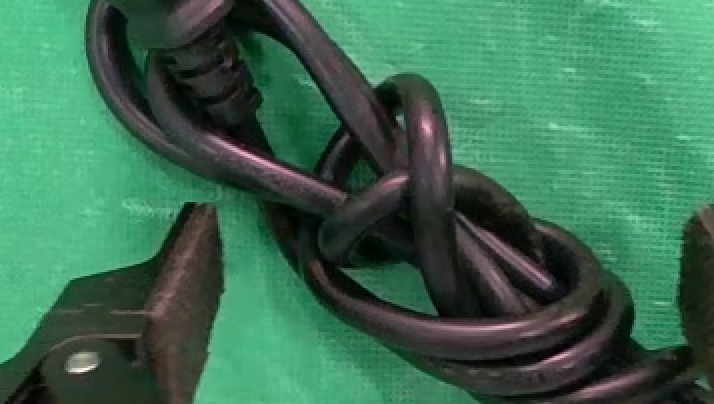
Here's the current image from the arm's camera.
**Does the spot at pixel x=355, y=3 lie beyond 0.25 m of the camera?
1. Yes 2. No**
2

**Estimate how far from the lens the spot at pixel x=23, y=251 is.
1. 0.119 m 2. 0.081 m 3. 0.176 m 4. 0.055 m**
3

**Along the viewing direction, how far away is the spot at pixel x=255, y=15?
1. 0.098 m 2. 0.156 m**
2

